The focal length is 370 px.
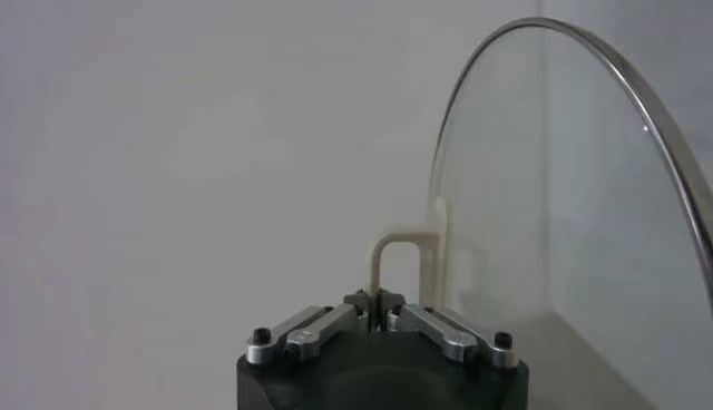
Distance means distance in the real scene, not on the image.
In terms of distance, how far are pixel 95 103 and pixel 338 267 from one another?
50.7cm

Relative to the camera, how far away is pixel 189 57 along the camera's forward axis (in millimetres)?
600

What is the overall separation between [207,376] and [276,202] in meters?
0.374

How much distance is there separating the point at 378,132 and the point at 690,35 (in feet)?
1.234

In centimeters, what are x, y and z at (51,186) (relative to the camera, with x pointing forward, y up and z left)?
(65.9, 3.6, 55.7)

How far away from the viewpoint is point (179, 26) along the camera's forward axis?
1.936 feet

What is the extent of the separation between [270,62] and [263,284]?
0.378 metres

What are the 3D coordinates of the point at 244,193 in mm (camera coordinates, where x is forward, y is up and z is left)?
(633, 23, 197)

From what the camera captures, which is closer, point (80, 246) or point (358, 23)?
point (358, 23)

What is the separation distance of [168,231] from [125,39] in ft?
1.079

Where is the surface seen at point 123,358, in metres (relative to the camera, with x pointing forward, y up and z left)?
(0.714, -0.298, 0.463)

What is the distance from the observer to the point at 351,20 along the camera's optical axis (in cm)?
56.6

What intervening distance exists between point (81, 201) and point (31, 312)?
25.9 cm

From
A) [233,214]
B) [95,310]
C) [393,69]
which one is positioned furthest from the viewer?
[95,310]

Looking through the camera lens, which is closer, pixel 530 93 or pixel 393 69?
pixel 530 93

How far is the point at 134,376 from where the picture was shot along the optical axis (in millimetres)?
718

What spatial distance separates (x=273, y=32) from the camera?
583 millimetres

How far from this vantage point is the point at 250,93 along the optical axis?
1.981ft

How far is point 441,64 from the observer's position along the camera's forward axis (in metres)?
0.558

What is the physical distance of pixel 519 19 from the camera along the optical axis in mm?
526

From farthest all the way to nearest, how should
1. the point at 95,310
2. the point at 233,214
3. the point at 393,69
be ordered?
1. the point at 95,310
2. the point at 233,214
3. the point at 393,69

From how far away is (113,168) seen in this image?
64.7 centimetres
